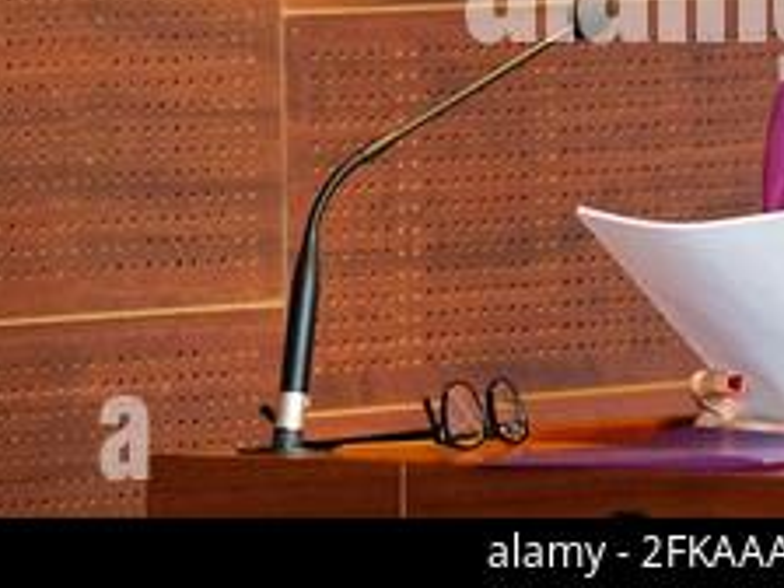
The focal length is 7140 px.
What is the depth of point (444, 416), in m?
6.425
